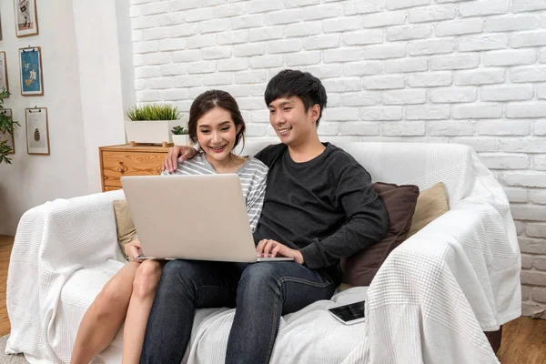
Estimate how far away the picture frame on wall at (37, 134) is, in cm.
404.7
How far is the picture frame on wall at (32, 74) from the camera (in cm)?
399.1
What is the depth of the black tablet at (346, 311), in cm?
155.6
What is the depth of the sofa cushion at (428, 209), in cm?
191.0
